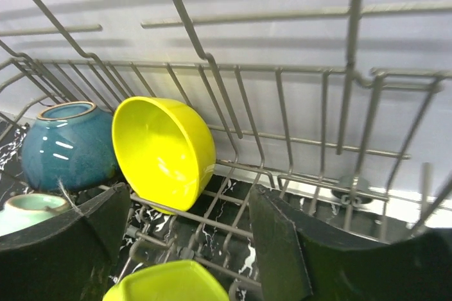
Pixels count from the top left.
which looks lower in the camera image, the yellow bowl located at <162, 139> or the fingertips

The fingertips

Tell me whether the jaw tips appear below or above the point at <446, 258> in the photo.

Above

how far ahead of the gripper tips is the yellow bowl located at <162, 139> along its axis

4.8 in

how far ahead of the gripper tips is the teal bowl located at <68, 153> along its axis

3.8 in

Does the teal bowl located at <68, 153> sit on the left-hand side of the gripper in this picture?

Yes

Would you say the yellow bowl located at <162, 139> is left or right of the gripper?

Left

